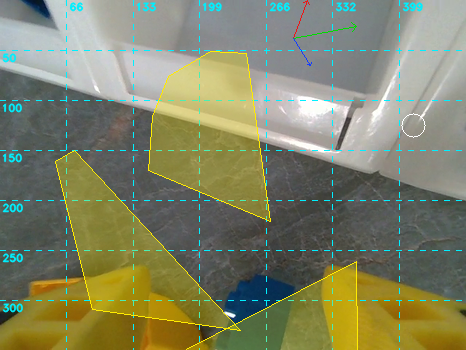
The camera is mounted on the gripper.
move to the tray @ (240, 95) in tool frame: Right 0.00 m, up 0.05 m, forward 0.04 m
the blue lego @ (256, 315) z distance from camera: 0.11 m
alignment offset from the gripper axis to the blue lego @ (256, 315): Right 0.01 m, down 0.02 m
